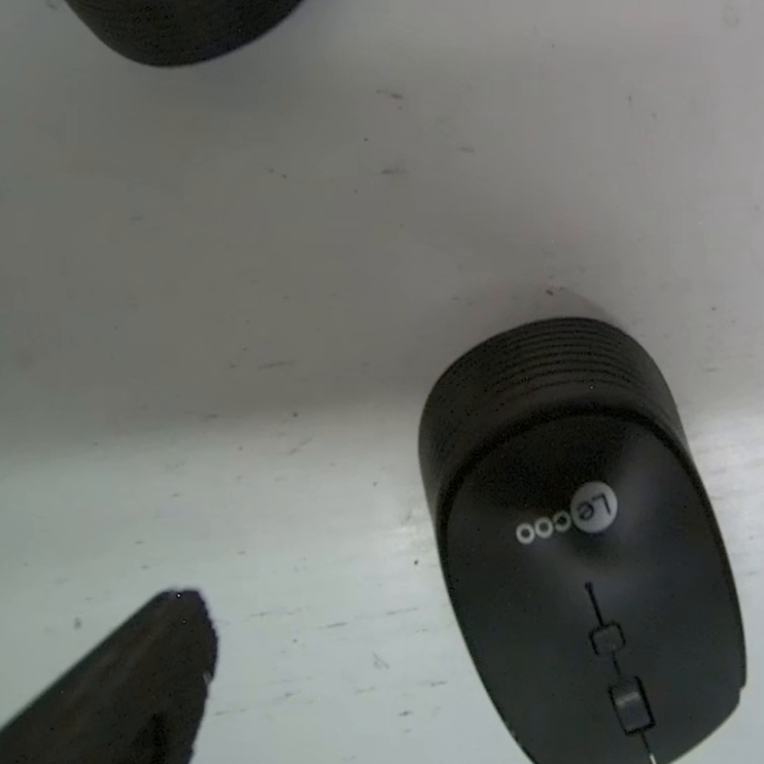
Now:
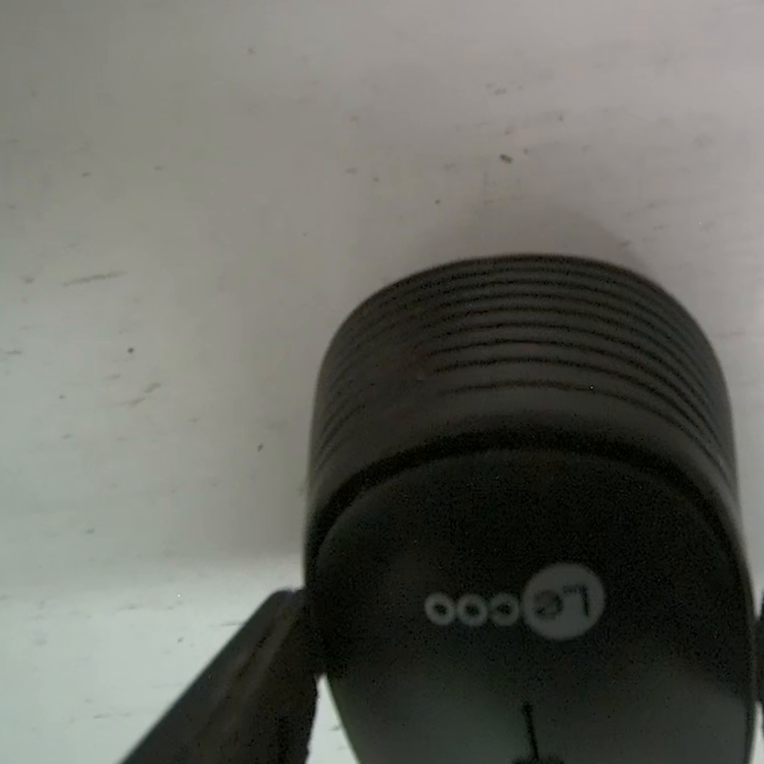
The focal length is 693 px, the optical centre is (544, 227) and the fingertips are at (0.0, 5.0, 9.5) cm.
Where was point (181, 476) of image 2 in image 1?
[317, 507]
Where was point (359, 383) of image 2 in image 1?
[452, 414]
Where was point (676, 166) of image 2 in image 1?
[649, 299]
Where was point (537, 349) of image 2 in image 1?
[564, 365]
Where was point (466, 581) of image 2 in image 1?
[538, 508]
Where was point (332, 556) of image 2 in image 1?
[461, 523]
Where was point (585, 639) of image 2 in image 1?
[611, 530]
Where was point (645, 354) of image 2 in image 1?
[625, 365]
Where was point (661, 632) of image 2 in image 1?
[654, 522]
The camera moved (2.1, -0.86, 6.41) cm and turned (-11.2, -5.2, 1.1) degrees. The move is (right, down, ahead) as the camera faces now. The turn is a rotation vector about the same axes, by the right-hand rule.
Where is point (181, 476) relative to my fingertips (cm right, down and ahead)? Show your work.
Same point in image 1: (317, 507)
Lens distortion: small
Corrected for the turn = (317, 507) rotated by (11.2, 5.2, -1.1) degrees = (399, 358)
Disparity in x = 399 − 181 = 218 px
Pixels from centre = 399 − 544 = -145 px
Depth = (focal length × move right − pixels from centre × move ahead) / disparity = (693 × 2.1 − (-145) × 6.41) / 218 = (1455.3 − (-929.45)) / 218 = 2384.75 / 218 = 10.9 cm
Right of the camera ≈ -5.7 cm
Down from the camera ≈ 3.7 cm
Offset = (right, down, depth) − fingertips = (-5.7, 3.7, 10.9) − (0.0, 5.0, 9.5) = (-5.7, -1.3, 1.4) cm
Between the fingers? no
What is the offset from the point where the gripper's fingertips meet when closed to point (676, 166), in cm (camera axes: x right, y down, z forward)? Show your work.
Same point in image 1: (649, 299)
Lens distortion: small
Corrected for the turn = (649, 299) rotated by (11.2, 5.2, -1.1) degrees = (715, 160)
Disparity in x = 715 − 676 = 39 px
Pixels from centre = 715 − 544 = 171 px
Depth = (focal length × move right − pixels from centre × move ahead) / disparity = (693 × 2.1 − 171 × 6.41) / 39 = (1455.3 − 1096.11) / 39 = 359.19 / 39 = 9.2 cm
Right of the camera = (x − centre x) × depth / focal length = (676 − 544) × 9.2 / 693 = 1.8 cm
Down from the camera = (y − centre y) × depth / focal length = (166 − 227) × 9.2 / 693 = -0.8 cm
Offset = (right, down, depth) − fingertips = (1.8, -0.8, 9.2) − (0.0, 5.0, 9.5) = (1.8, -5.8, -0.3) cm
Between the fingers? no
